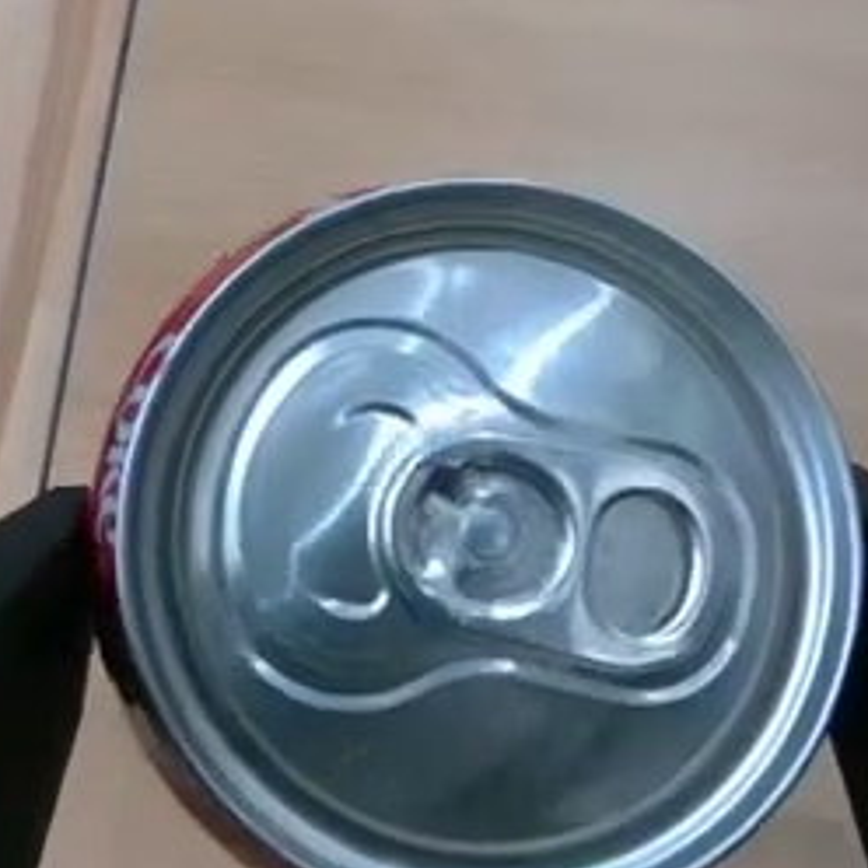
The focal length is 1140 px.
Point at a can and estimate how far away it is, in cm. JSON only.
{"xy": [474, 526], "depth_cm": 8.8}
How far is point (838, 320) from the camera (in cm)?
21.0
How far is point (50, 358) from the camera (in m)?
0.269
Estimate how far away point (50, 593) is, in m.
0.090
